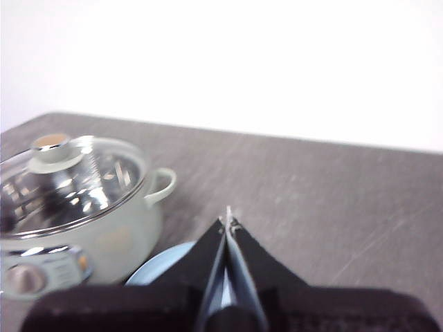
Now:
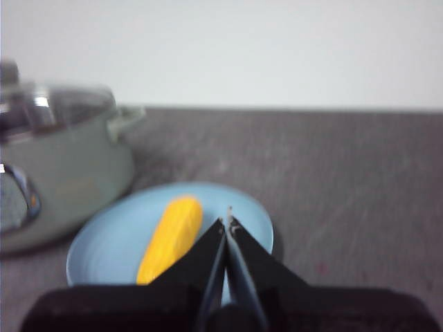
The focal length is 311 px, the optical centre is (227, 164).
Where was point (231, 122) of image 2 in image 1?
[246, 155]
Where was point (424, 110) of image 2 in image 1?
[428, 152]
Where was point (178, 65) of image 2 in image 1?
[198, 94]
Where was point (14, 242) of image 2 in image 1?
hidden
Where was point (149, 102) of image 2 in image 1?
[170, 124]
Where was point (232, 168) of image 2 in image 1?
[247, 214]
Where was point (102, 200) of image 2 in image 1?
[138, 258]
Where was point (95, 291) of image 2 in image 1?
on the gripper
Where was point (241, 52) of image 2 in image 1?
[258, 87]
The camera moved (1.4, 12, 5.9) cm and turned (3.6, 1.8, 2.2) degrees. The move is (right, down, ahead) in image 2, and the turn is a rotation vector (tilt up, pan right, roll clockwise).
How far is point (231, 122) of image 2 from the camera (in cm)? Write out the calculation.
Same point in image 1: (246, 155)
Lens distortion: small
With the camera's turn undone = (246, 155) rotated by (-3.6, -1.8, -2.2) degrees = (236, 174)
Shift in y = 174 - 122 = 52 px
Pixels from centre = 174 - 164 = 10 px
Depth = (focal length * move down - pixels from centre * move ahead) / shift = (311 * 12 - 10 * 5.9) / 52 = (3732 - 59) / 52 = 3673 / 52 = 70.6 cm
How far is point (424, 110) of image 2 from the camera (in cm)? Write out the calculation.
Same point in image 1: (428, 152)
Lens distortion: small
With the camera's turn undone = (428, 152) rotated by (-3.6, -1.8, -2.2) degrees = (414, 164)
Shift in y = 164 - 110 = 54 px
Pixels from centre = 164 - 164 = 0 px
Depth = (focal length * move down - pixels from centre * move ahead) / shift = (311 * 12 - 0 * 5.9) / 54 = (3732 - 0) / 54 = 3732 / 54 = 69.1 cm
